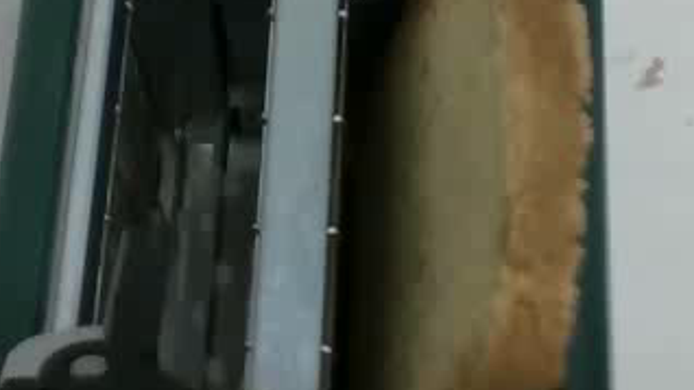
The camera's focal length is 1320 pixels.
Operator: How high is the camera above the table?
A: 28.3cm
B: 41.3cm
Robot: B: 41.3cm
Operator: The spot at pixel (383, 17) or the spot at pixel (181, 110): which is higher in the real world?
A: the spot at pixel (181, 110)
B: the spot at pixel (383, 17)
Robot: B: the spot at pixel (383, 17)
